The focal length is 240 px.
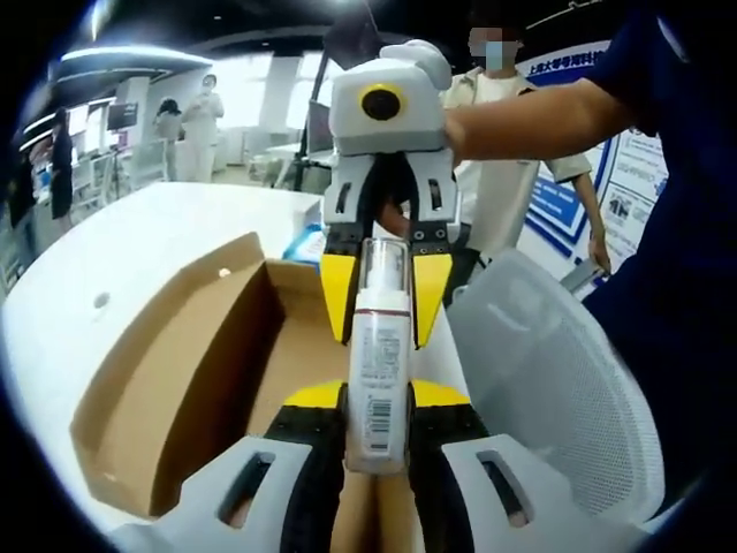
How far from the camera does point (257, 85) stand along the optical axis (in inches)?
128.90

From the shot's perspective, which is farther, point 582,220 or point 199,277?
point 582,220

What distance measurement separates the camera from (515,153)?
22.9 cm

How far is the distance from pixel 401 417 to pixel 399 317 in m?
0.047

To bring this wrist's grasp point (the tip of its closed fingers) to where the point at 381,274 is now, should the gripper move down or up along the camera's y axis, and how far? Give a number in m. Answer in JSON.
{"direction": "up", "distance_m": 0.050}

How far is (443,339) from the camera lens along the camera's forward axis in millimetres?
353

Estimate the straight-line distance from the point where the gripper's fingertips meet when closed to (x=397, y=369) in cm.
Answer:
2.6

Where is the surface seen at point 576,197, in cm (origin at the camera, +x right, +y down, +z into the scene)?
(134.3, -51.8, 116.6)

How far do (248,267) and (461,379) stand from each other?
12.33 inches

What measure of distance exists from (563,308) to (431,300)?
0.828ft

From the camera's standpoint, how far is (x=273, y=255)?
0.440 metres

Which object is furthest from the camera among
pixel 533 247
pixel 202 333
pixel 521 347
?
pixel 533 247

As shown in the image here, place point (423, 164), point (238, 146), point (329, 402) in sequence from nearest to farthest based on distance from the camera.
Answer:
point (329, 402) → point (423, 164) → point (238, 146)

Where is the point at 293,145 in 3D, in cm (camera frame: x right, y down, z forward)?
(-93.6, -142.5, 230.5)

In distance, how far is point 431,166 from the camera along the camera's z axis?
0.483ft

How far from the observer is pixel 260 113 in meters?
3.597

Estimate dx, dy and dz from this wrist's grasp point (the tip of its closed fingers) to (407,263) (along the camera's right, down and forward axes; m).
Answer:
(0.018, -0.056, 0.002)

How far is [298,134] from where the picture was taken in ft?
12.829

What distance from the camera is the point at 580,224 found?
113.9cm

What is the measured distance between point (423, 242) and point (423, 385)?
7.3cm

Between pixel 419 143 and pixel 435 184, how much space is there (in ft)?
0.103

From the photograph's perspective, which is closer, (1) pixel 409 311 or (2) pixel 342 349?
(1) pixel 409 311

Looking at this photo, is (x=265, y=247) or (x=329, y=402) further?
(x=265, y=247)

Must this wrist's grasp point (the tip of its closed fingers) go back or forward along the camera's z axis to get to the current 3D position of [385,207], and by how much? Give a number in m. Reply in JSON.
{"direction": "forward", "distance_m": 0.058}

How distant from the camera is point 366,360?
104mm

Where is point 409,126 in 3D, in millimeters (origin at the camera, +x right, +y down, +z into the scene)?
(20, -92, 130)

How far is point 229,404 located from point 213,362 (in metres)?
0.054
